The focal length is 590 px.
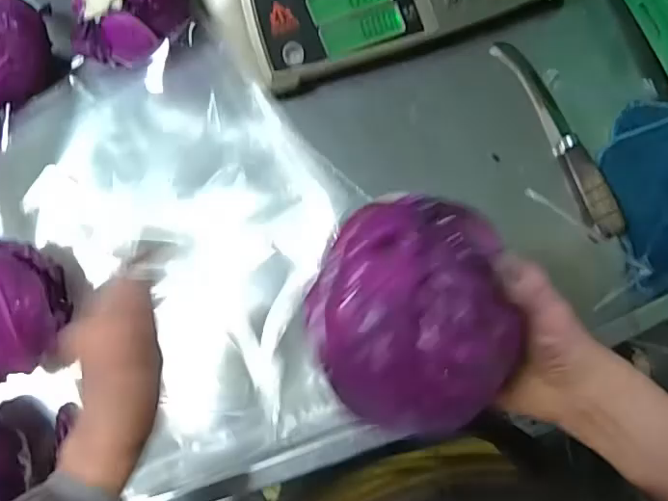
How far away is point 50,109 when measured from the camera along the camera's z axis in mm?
506

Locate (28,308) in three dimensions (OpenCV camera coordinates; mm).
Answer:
(-236, 41, 414)

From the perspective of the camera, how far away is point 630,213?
0.514m

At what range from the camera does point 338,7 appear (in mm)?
475

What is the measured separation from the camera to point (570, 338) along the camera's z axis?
0.268 m

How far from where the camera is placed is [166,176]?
49.7 cm

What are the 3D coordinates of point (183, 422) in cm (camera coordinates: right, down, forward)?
(-12.7, 14.4, 47.2)

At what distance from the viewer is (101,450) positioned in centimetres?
30.9

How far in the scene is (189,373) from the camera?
482 millimetres

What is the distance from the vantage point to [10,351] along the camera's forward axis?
0.407 metres

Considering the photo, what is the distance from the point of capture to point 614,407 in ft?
0.934
